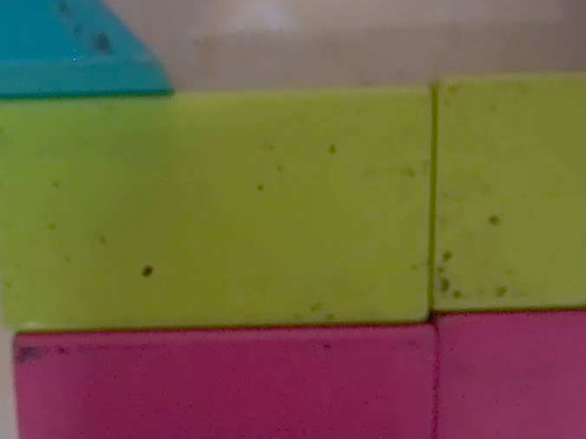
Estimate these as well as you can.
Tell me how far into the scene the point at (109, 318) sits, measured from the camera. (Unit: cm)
Around 7.8 cm.
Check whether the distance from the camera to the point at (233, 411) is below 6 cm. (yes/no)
No.
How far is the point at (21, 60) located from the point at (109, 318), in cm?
Around 3.3 cm.
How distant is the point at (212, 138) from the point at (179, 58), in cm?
Around 2.1 cm.
